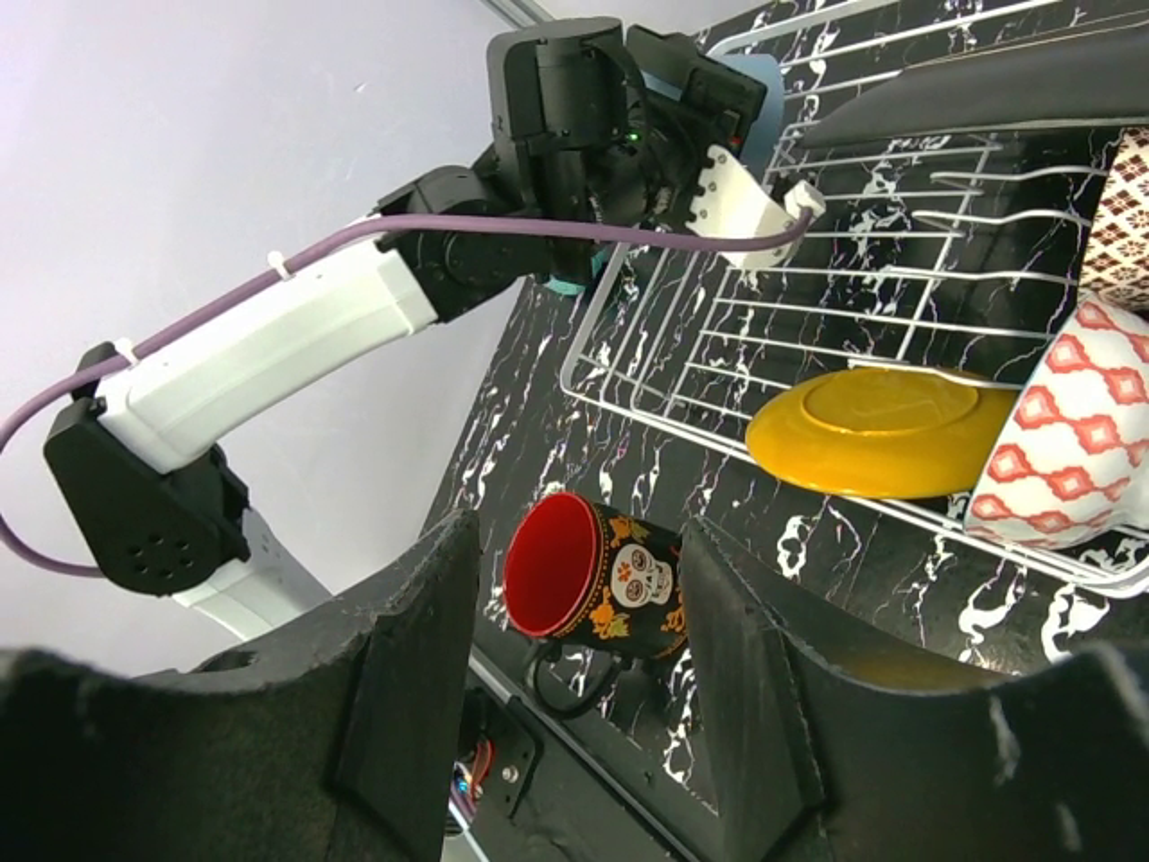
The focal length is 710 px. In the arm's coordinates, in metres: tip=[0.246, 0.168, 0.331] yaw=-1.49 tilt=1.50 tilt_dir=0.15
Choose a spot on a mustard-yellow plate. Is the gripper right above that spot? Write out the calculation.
Mustard-yellow plate: at (859, 431)
Where the gripper would land: (1084, 735)
Gap right in the picture: about -0.018 m
Gap up in the picture: about 0.130 m
Picture right, in the arm's axes = (cos(yaw), sin(yaw)) = (cos(-1.49), sin(-1.49)) = (0.081, -0.997)
Picture up, in the arm's axes = (-sin(yaw), cos(yaw)) = (0.997, 0.081)
Move = gap right * picture right + gap up * picture up = -0.018 * (0.081, -0.997) + 0.130 * (0.997, 0.081) = (0.128, 0.028) m
New position = tip + move = (0.246, 0.168) + (0.128, 0.028) = (0.374, 0.196) m
Length of the move = sqrt(0.128^2 + 0.028^2) = 0.131 m
Lined up (within 0.02 m)? 0.131 >= 0.02, so no
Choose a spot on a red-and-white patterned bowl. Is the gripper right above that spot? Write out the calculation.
Red-and-white patterned bowl: at (1067, 471)
Where the gripper would land: (1084, 735)
Gap right in the picture: about 0.058 m, after correcting for the viewing angle (in raw pixels, the point is left of the landing spot)
Gap up in the picture: about 0.070 m
Picture right, in the arm's axes = (cos(yaw), sin(yaw)) = (cos(-1.49), sin(-1.49)) = (0.081, -0.997)
Picture up, in the arm's axes = (-sin(yaw), cos(yaw)) = (0.997, 0.081)
Move = gap right * picture right + gap up * picture up = 0.058 * (0.081, -0.997) + 0.070 * (0.997, 0.081) = (0.074, -0.052) m
New position = tip + move = (0.246, 0.168) + (0.074, -0.052) = (0.320, 0.116) m
Length of the move = sqrt(0.074^2 + (-0.052)^2) = 0.090 m
Lined up (within 0.02 m)? 0.090 >= 0.02, so no
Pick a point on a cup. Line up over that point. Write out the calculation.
Cup: at (593, 570)
Where the gripper would land: (1084, 735)
Gap right in the picture: about -0.210 m
Gap up in the picture: about 0.120 m
Picture right, in the arm's axes = (cos(yaw), sin(yaw)) = (cos(-1.49), sin(-1.49)) = (0.081, -0.997)
Picture up, in the arm's axes = (-sin(yaw), cos(yaw)) = (0.997, 0.081)
Move = gap right * picture right + gap up * picture up = -0.210 * (0.081, -0.997) + 0.120 * (0.997, 0.081) = (0.103, 0.219) m
New position = tip + move = (0.246, 0.168) + (0.103, 0.219) = (0.349, 0.387) m
Length of the move = sqrt(0.103^2 + 0.219^2) = 0.242 m
Lined up before moving (within 0.02 m)? 0.242 >= 0.02, so no
